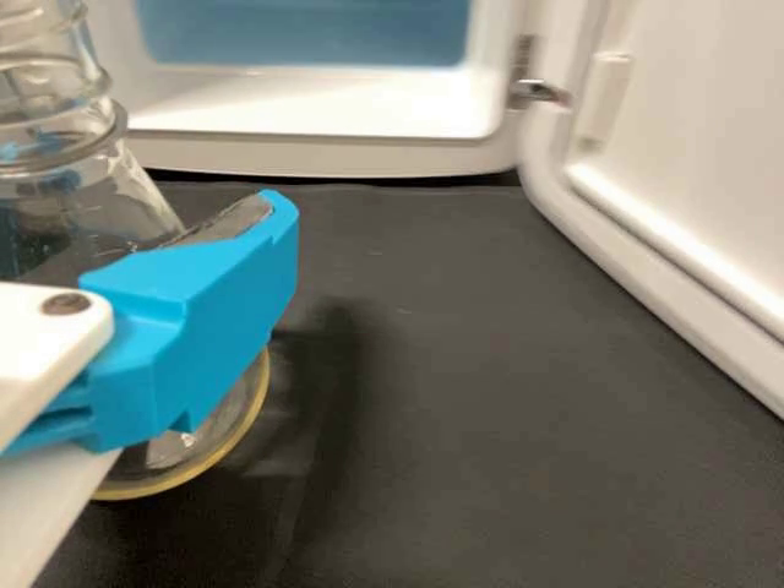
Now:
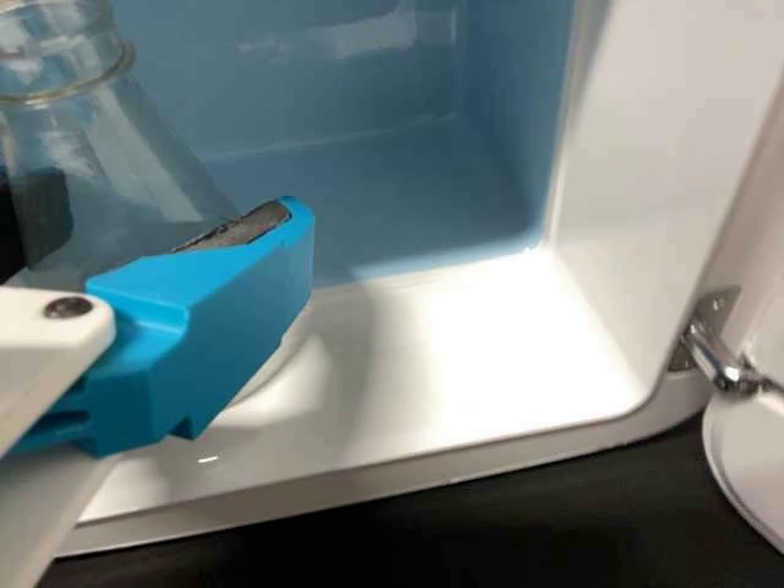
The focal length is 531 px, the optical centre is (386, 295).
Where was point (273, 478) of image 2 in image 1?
[249, 134]
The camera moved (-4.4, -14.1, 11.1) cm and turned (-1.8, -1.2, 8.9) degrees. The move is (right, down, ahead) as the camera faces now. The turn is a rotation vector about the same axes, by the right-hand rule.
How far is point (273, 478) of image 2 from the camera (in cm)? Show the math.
Match in image 1: (249, 134)
Lens distortion: small
With the camera's turn undone = (249, 134) rotated by (1.8, 1.2, -8.9) degrees = (235, 139)
Disparity in y = 139 − 478 = -339 px
Pixels from centre = 139 − 295 = -156 px
Depth = (focal length × move down − pixels from centre × move ahead) ÷ disparity = (531 × (-14.1) − (-156) × 11.1) ÷ (-339) = (-7487.1 − (-1731.6)) ÷ (-339) = -5755.5 ÷ (-339) = 17.0 cm
